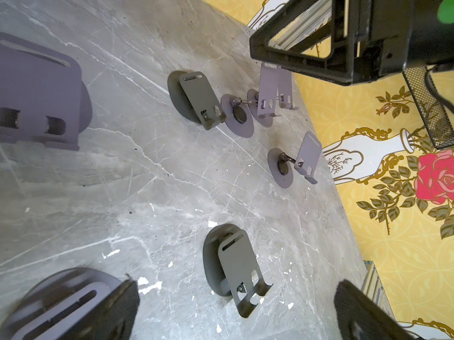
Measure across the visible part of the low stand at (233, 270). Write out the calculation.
Physical size ~ 7.0 cm
Opposite edges: (208, 283), (256, 260)
Size in pixels = sqrt((256 - 208)**2 + (283 - 260)**2) = 53 px
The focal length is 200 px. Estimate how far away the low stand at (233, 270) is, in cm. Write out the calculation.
Distance from the camera = focal length * physical size / size in pixels = 200 * 7.0 / 53 = 26.4 cm
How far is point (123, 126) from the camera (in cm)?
22.8
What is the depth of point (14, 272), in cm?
14.3
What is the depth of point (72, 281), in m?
0.16
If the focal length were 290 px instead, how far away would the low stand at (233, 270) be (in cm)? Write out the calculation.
Distance from the camera = focal length * physical size / size in pixels = 290 * 7.0 / 53 = 38.3 cm
